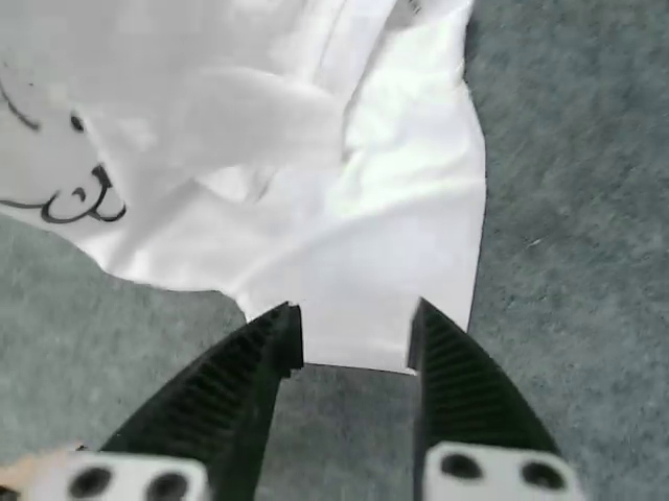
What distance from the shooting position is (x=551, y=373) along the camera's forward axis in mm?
237

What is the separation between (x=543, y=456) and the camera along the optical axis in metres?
0.075

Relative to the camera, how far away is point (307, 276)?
0.241m

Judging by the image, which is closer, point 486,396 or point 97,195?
point 486,396

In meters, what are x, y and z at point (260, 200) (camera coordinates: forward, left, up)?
(0.234, 0.033, 0.022)

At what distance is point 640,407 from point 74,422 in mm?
307

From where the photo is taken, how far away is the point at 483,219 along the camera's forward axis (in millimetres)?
223

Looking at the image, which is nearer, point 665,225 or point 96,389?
point 665,225

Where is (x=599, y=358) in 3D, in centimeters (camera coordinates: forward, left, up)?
(23.2, -13.2, -5.6)

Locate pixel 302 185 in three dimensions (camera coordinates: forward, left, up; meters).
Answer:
(0.230, 0.013, 0.029)

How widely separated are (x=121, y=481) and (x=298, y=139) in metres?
0.177

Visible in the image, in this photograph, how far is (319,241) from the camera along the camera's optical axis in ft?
0.773

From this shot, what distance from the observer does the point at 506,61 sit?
20.7cm

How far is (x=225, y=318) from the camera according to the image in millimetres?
252

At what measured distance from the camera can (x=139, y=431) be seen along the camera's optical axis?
8.6 centimetres

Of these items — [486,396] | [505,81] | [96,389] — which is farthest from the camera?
[96,389]

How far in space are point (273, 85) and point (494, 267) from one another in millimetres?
136

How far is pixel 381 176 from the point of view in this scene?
0.224m

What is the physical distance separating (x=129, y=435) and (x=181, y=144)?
17.4 centimetres

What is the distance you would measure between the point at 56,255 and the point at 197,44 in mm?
134

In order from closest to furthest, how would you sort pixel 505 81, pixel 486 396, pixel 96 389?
pixel 486 396
pixel 505 81
pixel 96 389

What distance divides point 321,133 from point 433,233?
0.234ft

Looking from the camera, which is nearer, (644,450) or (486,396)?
(486,396)
